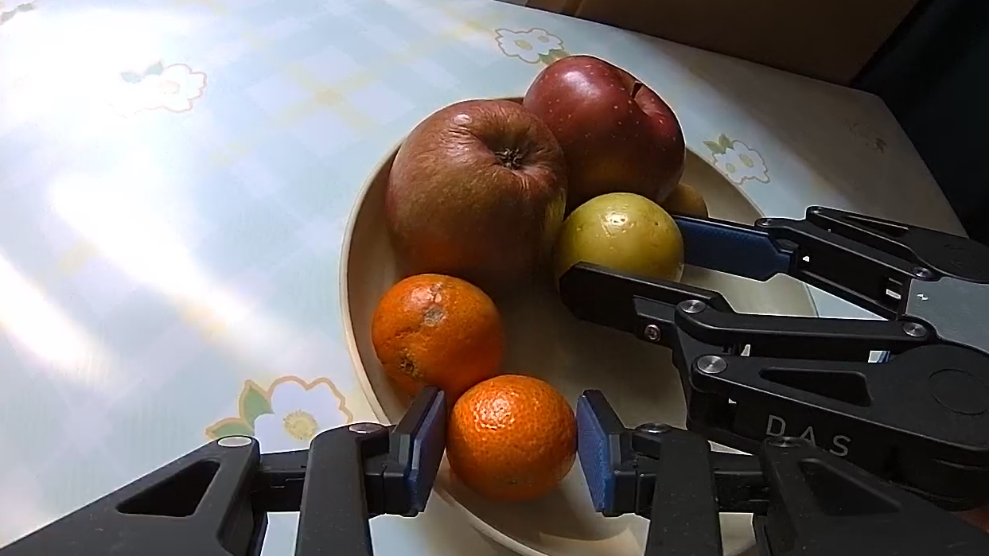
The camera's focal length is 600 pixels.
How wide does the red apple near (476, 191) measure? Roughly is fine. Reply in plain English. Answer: It measures about 56 millimetres.
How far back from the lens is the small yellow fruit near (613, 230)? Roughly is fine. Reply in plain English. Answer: About 194 millimetres from the camera.
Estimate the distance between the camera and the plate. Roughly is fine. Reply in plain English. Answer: I'd say 215 millimetres.
